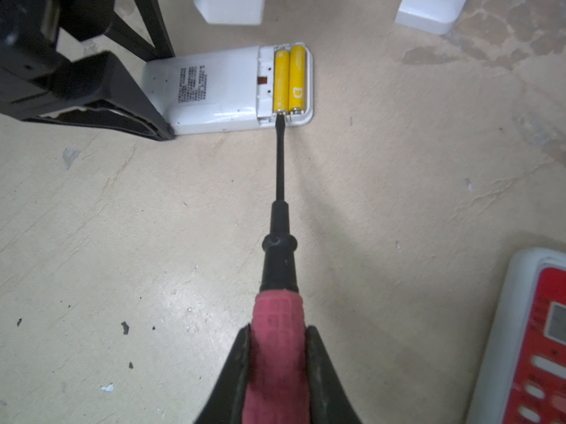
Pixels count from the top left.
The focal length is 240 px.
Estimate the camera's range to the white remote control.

6.4 inches.

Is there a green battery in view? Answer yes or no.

No.

